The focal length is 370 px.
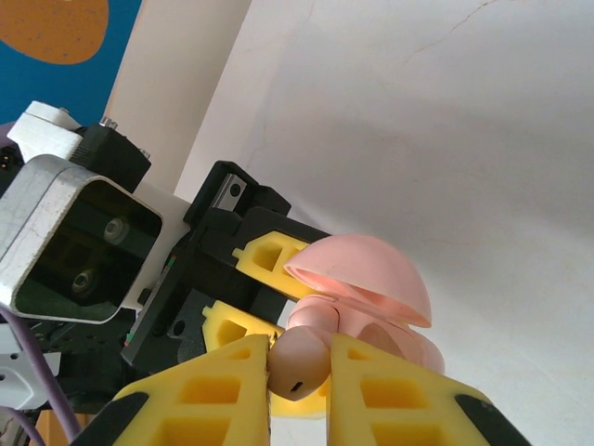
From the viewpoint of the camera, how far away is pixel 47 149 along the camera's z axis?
113 mm

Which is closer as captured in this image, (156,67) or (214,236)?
(214,236)

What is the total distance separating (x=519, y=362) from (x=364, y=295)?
0.143 metres

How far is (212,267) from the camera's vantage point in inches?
5.91

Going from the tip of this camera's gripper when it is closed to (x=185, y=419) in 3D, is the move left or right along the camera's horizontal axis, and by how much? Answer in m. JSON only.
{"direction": "left", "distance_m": 0.019}

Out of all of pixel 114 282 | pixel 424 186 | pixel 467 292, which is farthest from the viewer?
pixel 424 186

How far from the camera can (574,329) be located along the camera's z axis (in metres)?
0.174

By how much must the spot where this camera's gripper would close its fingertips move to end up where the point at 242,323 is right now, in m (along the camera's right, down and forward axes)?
(-0.020, 0.001, 0.033)

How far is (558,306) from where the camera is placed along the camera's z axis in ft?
0.592

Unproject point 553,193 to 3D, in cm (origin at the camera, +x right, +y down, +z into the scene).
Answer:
(13.8, -1.6, 19.3)

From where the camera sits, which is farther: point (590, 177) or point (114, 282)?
point (590, 177)

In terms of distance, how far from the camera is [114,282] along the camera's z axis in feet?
0.382

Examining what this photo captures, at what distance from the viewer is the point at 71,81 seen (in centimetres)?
53.1

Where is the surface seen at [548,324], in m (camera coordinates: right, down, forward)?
(0.127, 0.051, 0.182)

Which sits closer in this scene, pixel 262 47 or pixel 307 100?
pixel 307 100

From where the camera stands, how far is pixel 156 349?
142mm

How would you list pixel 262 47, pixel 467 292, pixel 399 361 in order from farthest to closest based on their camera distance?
pixel 262 47 > pixel 467 292 > pixel 399 361

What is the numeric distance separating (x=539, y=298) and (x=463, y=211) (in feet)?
0.214

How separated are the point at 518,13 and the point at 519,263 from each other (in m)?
0.160

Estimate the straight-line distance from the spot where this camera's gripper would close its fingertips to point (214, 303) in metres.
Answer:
0.049

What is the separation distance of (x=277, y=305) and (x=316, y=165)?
213mm

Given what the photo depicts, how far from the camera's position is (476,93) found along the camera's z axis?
0.786 feet

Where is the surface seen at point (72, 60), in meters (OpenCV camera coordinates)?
(-0.322, -0.235, 0.523)

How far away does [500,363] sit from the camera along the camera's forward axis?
19.4 cm

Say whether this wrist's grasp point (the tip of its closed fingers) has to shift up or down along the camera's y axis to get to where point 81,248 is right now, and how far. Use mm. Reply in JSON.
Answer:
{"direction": "up", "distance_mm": 27}

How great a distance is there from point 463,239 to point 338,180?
0.126 meters

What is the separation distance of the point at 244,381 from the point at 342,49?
357 mm
